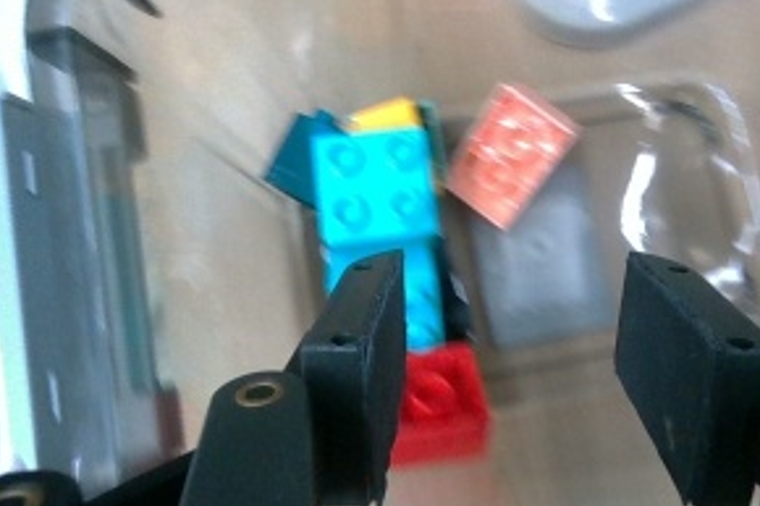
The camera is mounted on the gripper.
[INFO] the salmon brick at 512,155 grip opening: 3 centimeters
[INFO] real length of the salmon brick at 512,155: 5 centimeters
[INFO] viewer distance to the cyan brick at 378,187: 18 centimeters
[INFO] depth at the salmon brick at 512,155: 22 centimeters
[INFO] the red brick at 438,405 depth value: 17 centimeters
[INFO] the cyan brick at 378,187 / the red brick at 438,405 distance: 7 centimeters
